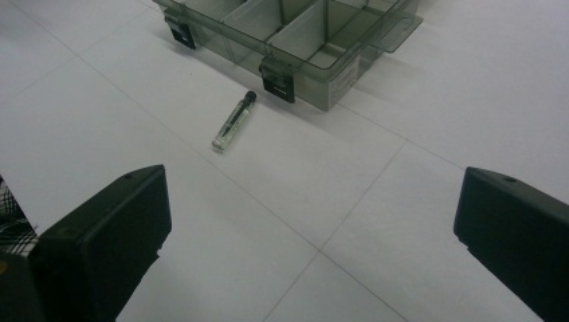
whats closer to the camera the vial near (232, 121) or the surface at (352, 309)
surface at (352, 309)
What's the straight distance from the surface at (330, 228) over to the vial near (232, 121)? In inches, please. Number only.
4.0
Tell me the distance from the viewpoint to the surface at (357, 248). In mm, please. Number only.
160
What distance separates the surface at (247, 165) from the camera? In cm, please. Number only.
19.7
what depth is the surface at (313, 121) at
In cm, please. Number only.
20.9
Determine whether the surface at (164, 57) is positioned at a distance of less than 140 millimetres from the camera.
No
